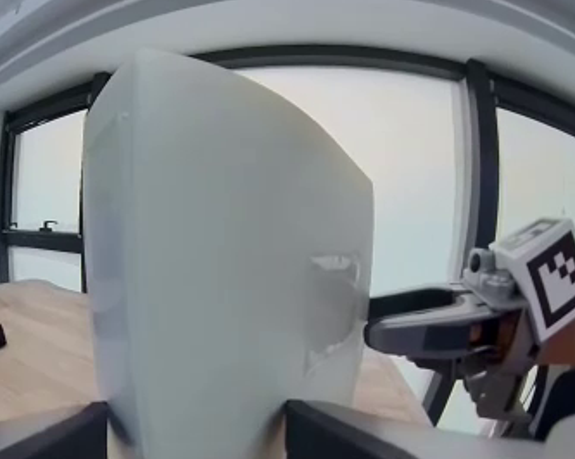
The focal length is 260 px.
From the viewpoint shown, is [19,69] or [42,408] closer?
[42,408]

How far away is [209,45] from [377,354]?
1.279 metres

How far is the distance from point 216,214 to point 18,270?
2.063 m

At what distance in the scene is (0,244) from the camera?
106.4 cm

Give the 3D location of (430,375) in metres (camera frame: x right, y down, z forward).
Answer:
(0.637, 0.570, 0.998)

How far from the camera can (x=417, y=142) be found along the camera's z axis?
3.503 ft

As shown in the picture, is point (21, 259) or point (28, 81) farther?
point (21, 259)

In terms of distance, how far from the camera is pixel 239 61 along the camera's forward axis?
1059mm

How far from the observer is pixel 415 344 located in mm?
182

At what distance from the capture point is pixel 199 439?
0.060m

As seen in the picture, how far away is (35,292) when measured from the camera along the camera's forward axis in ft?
2.068

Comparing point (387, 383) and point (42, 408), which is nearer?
point (42, 408)

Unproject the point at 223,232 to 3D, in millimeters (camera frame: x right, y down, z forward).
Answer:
(-17, 0, 71)

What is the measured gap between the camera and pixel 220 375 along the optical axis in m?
0.066

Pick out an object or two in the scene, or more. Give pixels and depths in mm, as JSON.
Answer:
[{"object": "box", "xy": [220, 352], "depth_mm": 67}]

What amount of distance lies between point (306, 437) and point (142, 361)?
0.191 ft

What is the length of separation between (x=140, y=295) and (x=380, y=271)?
1098 mm

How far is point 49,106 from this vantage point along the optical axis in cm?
108.2
